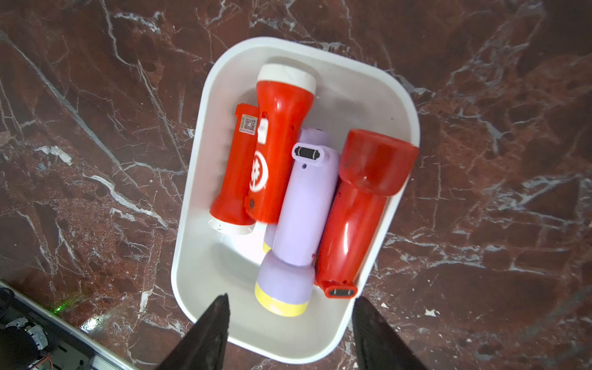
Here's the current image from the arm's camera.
### How far does the QR sticker at (x=248, y=125) lie from the point of view of this shot?
A: 19.1 cm
B: 37.4 cm
A

### How far does the round white emblem at (x=255, y=175) lie from the point of view of this shot?
A: 8.4 cm
B: 17.7 cm
B

### How far does the white tray at (x=204, y=288) lie from the point of view of this shot?
A: 14.9 cm
B: 34.5 cm
C: 52.5 cm
D: 22.7 cm
D

### How far does the top lavender flashlight at (x=306, y=205) lie from the point of view of this shot?
A: 4.4 cm
B: 8.3 cm
C: 15.6 cm
C

### How far does the all-red flashlight at (x=355, y=221) lie from the point of view of this shot?
A: 7.9 cm
B: 14.9 cm
C: 28.0 cm
B

### How far does the spot at pixel (x=79, y=151) lie from the point of view of this shot?
A: 45.2 cm
B: 15.0 cm
C: 26.1 cm
D: 78.3 cm
C

### Of the spot at pixel (x=167, y=181) and the spot at pixel (x=259, y=326), which is a longer way from the camera?
A: the spot at pixel (x=259, y=326)
B: the spot at pixel (x=167, y=181)
B

### From where the camera sits, does the spot at pixel (x=261, y=198) lie nearer than the spot at pixel (x=203, y=18)?
A: Yes
B: No
A

